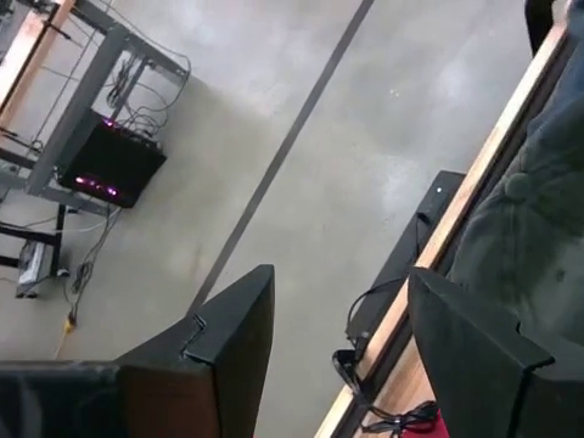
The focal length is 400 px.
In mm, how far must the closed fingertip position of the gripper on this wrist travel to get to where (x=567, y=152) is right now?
204

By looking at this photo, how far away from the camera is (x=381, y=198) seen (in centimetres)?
155.6

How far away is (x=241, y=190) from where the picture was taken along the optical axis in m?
2.11

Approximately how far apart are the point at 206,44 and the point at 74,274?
6.253 feet

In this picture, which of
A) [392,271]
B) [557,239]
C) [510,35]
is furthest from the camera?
[510,35]

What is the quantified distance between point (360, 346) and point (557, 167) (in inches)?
14.45

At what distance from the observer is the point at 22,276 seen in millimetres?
3004

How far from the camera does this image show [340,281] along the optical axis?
1.56 m

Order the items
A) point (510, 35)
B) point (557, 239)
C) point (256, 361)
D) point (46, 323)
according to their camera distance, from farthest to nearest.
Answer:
point (46, 323) → point (510, 35) → point (557, 239) → point (256, 361)

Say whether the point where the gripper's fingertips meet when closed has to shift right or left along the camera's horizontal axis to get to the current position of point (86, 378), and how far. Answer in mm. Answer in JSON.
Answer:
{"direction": "left", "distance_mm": 32}

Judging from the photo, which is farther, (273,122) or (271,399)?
(273,122)

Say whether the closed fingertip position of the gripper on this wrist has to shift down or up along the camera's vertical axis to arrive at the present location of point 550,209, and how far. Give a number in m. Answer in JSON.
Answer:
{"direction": "up", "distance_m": 0.026}

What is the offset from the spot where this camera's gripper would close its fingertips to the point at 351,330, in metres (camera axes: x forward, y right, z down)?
(0.831, 0.128, 0.247)

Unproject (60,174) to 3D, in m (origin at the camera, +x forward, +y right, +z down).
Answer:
(2.393, -1.383, -0.265)

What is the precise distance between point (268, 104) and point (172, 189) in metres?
0.84

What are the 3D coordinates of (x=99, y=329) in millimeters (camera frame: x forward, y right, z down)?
(2540, -1228, 702)

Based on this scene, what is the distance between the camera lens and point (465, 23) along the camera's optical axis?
155.6 cm

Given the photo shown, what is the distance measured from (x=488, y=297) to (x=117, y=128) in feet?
8.46

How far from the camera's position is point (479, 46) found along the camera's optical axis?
4.870ft

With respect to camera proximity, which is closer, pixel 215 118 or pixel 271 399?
pixel 271 399

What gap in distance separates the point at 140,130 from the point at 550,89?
2713 millimetres

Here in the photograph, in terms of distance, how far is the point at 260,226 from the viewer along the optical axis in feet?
6.34

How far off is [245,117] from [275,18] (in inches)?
25.83

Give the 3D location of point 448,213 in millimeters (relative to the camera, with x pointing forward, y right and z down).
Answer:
(519, 209, -7)

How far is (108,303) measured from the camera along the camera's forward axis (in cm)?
256.5

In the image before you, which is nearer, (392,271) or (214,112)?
(392,271)

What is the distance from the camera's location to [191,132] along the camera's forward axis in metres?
2.57
